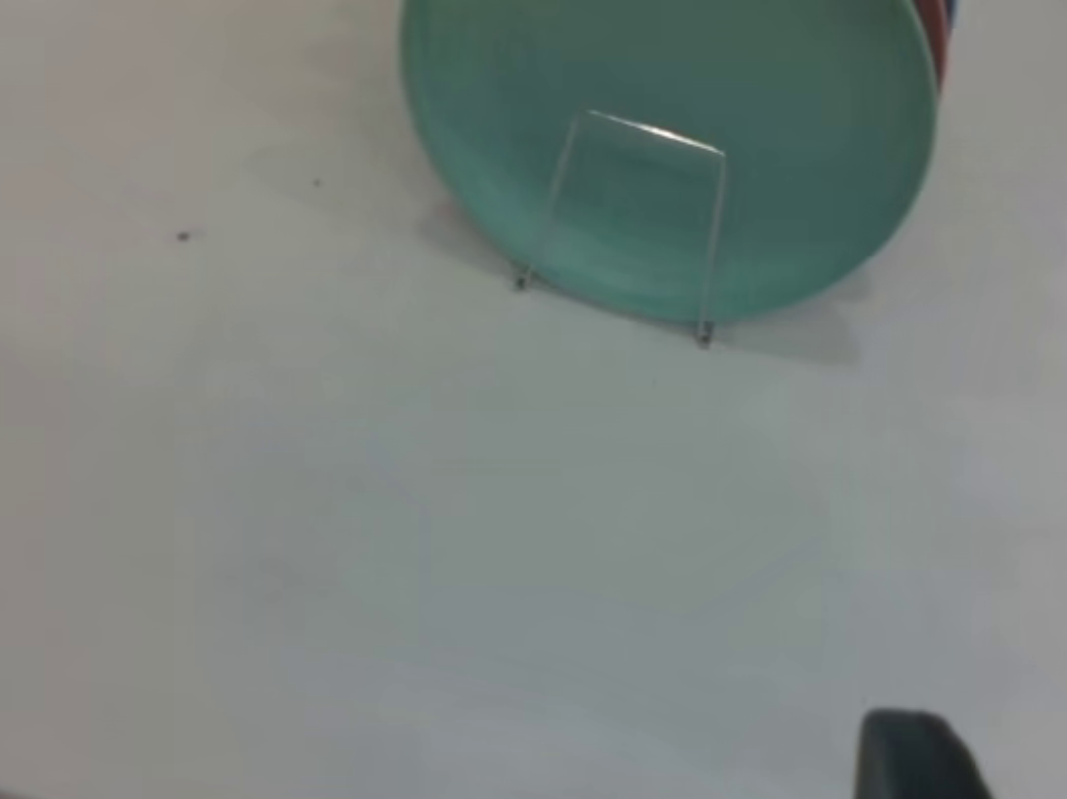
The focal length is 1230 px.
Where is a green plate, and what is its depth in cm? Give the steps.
Position in the image: (769, 118)
Edge pixels: (437, 170), (925, 170)
Apparent size = 925 - 437 = 488 px
True size: about 20.4 cm
Depth = focal length * true size / apparent size = 1230 * 20.4 / 488 = 51.4 cm
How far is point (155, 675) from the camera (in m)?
0.44
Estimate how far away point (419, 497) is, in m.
0.49
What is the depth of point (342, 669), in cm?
44.9
